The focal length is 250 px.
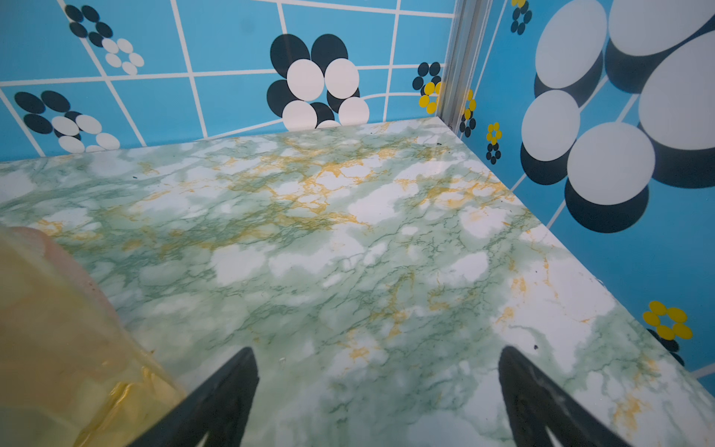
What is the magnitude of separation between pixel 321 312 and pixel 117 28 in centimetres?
40.4

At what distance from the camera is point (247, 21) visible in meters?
0.336

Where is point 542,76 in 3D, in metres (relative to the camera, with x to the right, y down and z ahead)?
(0.220, -0.170, 0.322)

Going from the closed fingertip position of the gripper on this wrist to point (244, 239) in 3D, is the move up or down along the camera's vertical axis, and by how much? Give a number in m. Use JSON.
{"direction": "up", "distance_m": 0.032}

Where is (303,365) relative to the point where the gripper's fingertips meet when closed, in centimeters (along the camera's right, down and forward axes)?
(-4.7, 4.4, 7.7)

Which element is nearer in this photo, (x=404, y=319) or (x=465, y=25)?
(x=404, y=319)

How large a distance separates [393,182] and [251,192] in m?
0.171

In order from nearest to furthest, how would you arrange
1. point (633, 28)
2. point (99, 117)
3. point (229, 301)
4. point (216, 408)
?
point (216, 408) < point (229, 301) < point (633, 28) < point (99, 117)

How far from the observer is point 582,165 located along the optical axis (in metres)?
0.293

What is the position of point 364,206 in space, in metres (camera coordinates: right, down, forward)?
(-0.007, -0.012, 0.286)

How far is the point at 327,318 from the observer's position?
0.640 ft

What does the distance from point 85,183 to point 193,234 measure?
16.3cm

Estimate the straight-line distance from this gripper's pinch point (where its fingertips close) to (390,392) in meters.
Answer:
0.090

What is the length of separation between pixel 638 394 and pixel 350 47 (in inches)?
18.77

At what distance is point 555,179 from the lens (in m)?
0.328

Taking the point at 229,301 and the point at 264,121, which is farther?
the point at 264,121

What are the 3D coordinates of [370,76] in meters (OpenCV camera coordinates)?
(-0.001, -0.226, 0.427)

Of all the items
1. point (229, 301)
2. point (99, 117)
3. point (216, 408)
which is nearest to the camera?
point (216, 408)

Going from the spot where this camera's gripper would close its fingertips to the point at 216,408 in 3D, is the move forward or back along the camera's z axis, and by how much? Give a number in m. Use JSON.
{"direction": "back", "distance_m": 0.024}

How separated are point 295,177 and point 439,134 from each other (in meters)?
0.249

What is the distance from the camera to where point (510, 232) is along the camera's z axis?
0.887 feet

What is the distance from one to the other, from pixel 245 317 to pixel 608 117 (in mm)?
389

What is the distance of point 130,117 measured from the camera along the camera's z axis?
0.354 metres

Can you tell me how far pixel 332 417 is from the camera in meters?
0.154

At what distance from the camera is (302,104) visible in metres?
0.421

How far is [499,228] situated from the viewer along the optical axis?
0.273 m

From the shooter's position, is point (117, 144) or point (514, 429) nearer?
point (514, 429)
